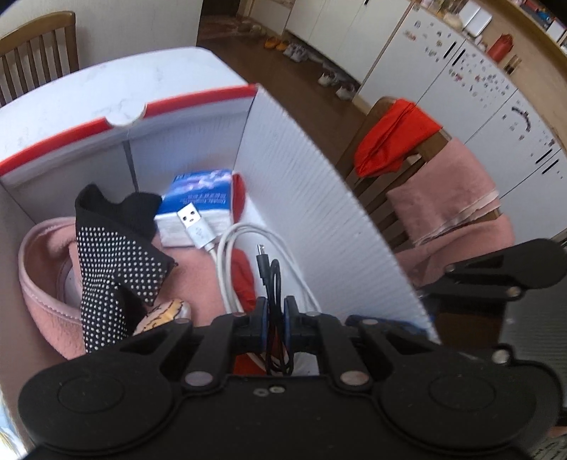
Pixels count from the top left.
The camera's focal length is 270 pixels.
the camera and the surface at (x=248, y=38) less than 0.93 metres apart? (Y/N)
N
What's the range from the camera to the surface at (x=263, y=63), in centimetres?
I'd estimate 171.7 centimetres.
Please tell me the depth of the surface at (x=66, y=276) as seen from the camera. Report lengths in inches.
6.1 inches.
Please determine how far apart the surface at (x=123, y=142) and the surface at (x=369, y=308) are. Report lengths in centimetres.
approx 20.0 centimetres
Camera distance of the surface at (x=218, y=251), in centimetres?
Depth: 15.7 centimetres.
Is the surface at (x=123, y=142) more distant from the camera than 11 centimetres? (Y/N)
Y
